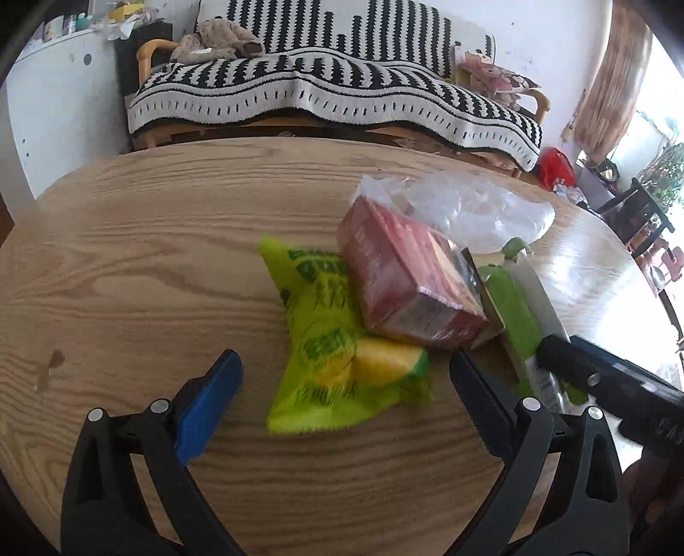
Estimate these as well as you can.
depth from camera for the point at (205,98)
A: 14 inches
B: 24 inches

B: 24 inches

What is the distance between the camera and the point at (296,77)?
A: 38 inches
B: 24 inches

B: 24 inches

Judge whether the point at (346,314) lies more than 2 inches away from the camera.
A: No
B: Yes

B: Yes

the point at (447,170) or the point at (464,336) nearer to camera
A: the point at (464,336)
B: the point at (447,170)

A: the point at (464,336)

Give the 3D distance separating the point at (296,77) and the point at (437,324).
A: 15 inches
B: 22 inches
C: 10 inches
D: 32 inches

D: 32 inches

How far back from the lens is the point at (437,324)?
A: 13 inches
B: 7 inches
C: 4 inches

C: 4 inches

